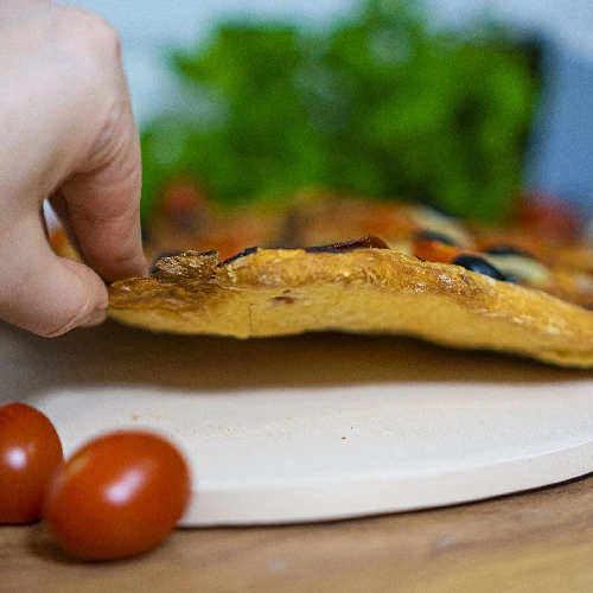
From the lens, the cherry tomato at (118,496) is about 9.0 inches away.
